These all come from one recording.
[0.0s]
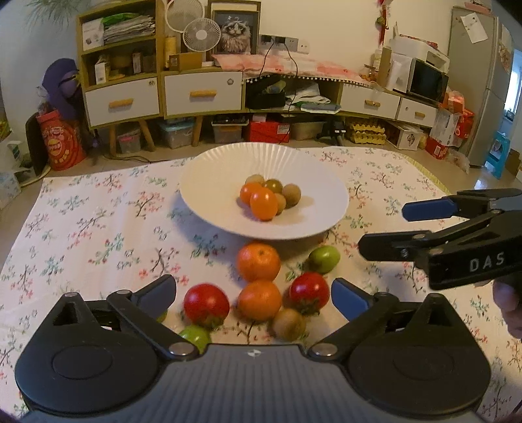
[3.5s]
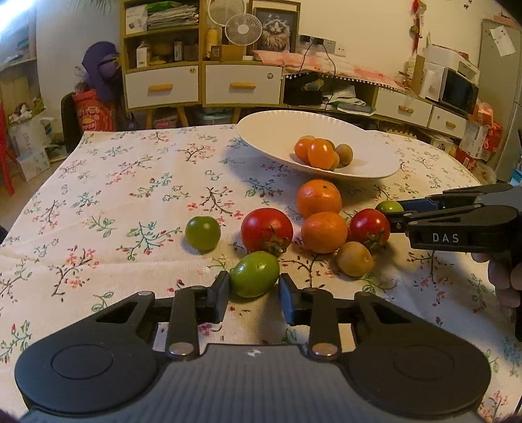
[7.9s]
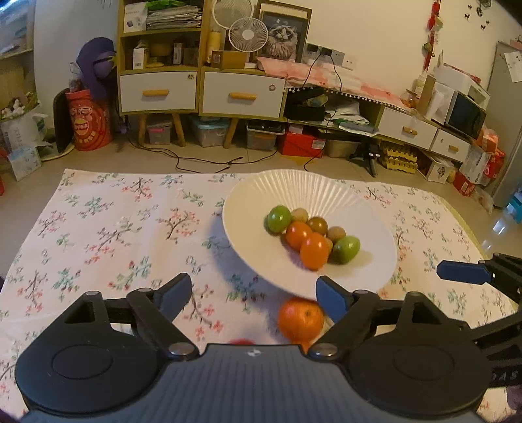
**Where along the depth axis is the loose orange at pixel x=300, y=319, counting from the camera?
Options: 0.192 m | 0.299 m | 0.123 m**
0.192 m

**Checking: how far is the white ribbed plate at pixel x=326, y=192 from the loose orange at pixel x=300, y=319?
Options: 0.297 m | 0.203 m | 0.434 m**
0.203 m

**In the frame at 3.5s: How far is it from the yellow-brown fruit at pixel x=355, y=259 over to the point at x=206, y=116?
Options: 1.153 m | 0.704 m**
1.153 m

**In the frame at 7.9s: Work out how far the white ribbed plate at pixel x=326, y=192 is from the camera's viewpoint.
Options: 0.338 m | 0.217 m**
0.338 m

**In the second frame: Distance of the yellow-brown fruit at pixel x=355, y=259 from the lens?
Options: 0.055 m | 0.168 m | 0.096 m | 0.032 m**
0.168 m

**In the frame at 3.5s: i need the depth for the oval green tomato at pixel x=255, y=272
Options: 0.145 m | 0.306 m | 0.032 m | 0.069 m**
0.145 m

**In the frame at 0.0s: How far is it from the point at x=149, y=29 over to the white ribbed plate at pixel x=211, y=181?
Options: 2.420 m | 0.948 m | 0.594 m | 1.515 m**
0.948 m

